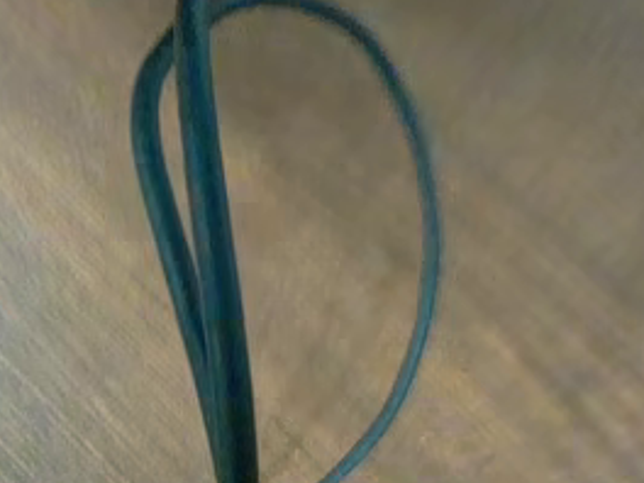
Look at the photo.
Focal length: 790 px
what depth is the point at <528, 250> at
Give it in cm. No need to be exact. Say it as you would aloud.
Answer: Twenty-eight centimetres.
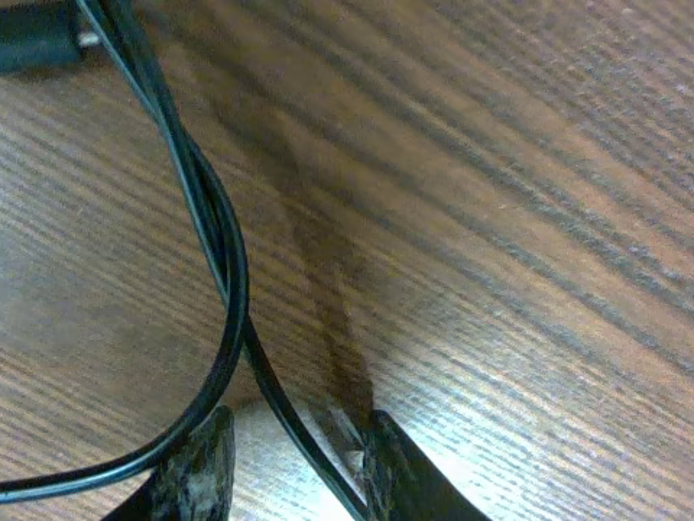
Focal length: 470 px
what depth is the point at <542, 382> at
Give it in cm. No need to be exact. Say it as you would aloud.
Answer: Eleven centimetres.
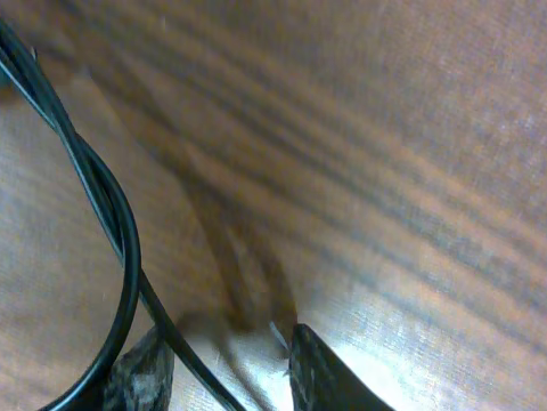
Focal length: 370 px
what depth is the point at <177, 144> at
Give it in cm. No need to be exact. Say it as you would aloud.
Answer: Nine centimetres.
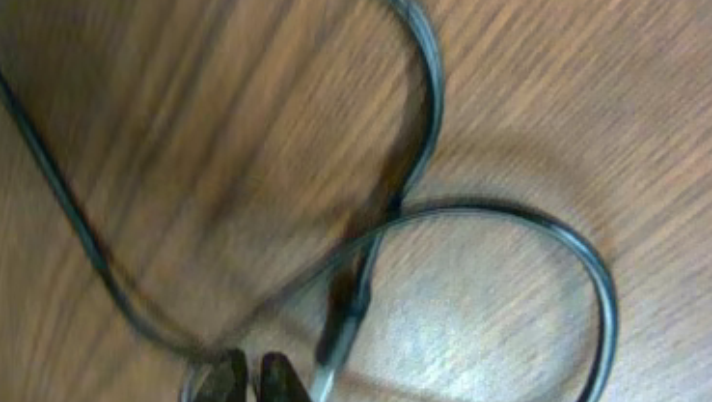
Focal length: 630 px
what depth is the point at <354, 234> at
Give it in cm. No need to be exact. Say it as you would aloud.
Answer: Fourteen centimetres.
